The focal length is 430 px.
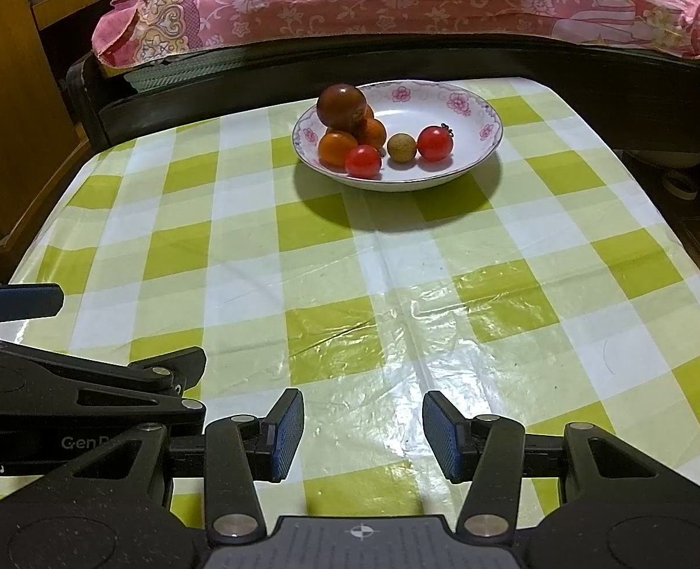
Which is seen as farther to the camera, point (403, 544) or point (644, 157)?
point (644, 157)

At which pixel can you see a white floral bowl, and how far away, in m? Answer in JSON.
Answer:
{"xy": [470, 102], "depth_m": 0.366}

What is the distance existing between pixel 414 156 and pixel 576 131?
0.577 ft

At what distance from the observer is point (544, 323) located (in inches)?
9.36

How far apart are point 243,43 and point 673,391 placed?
0.504 m

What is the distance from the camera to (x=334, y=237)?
311 millimetres

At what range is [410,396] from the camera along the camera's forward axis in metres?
0.221

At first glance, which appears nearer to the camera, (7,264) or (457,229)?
(457,229)

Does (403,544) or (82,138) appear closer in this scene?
(403,544)

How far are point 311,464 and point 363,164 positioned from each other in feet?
0.733

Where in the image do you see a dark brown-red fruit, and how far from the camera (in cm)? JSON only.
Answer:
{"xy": [341, 105], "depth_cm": 32.9}

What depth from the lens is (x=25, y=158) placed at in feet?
2.176

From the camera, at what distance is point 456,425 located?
10.0 cm

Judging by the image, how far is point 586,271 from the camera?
0.257 m

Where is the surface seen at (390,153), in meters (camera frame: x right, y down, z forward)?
(0.033, -0.109, 0.345)

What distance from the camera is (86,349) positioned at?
0.262 metres

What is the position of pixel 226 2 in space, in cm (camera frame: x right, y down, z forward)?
(-13.8, -30.9, 38.1)

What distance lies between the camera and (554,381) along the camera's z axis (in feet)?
0.697

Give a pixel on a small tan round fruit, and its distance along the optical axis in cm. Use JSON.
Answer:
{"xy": [402, 148], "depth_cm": 33.8}

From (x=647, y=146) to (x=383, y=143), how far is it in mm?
444
